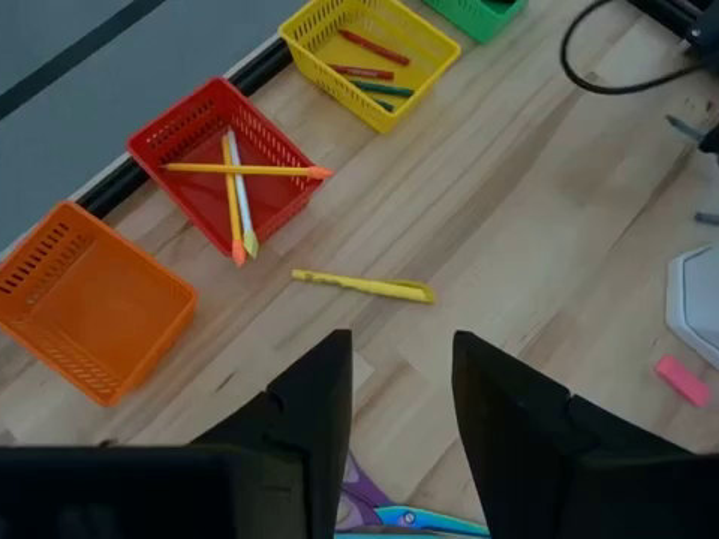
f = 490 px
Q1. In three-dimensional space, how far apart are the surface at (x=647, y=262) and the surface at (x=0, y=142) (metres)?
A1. ~1.648 meters

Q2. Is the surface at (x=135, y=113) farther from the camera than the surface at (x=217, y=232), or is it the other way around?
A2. The surface at (x=135, y=113)

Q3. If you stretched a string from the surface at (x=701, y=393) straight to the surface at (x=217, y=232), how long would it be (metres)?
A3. ~0.479 meters

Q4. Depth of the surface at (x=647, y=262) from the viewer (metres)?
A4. ~0.486 meters

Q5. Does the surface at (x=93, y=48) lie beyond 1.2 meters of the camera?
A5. Yes

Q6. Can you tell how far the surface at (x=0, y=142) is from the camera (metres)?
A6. ~1.396 meters

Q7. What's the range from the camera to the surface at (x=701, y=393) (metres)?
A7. ~0.446 meters

